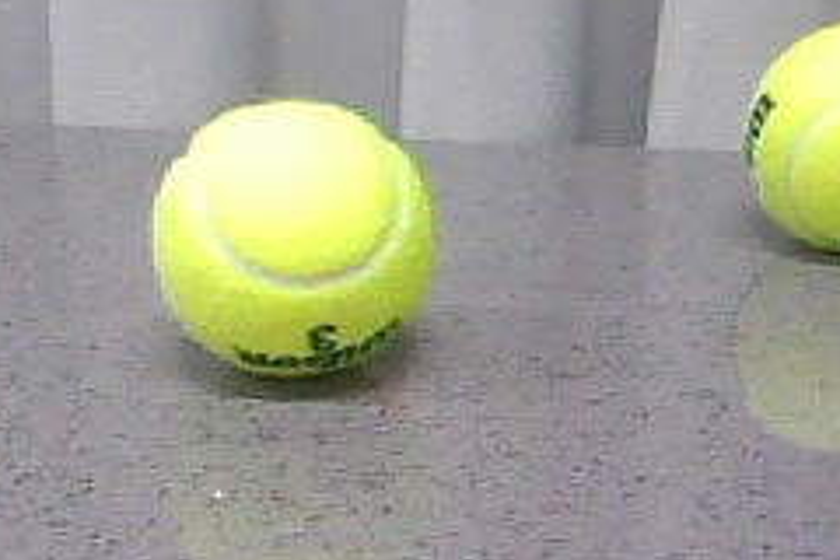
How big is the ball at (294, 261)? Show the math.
Real size ≈ 6.5 cm
Opposite edges: (294, 99), (294, 376)
Size in the image = 376 − 99 = 277 px
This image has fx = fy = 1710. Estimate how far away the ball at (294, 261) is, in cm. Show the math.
Distance from the camera = focal length × real size / size in the image = 1710 × 6.5 / 277 = 40.1 cm
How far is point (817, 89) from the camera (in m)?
0.499
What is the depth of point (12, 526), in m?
0.349
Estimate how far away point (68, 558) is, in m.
0.337
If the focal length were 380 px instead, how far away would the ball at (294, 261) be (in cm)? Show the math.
Distance from the camera = focal length × real size / size in the image = 380 × 6.5 / 277 = 8.9 cm
